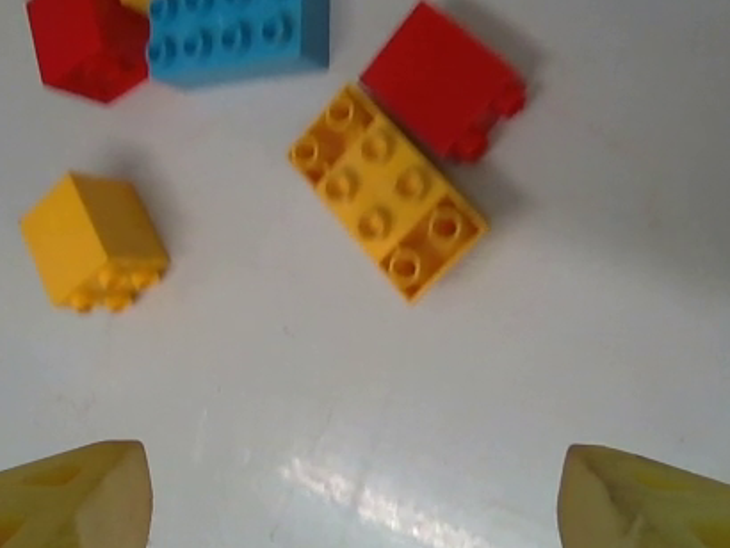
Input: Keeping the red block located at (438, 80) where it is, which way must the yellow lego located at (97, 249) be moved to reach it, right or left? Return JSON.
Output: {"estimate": "right"}
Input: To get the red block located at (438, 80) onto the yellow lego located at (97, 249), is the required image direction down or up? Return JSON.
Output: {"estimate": "down"}
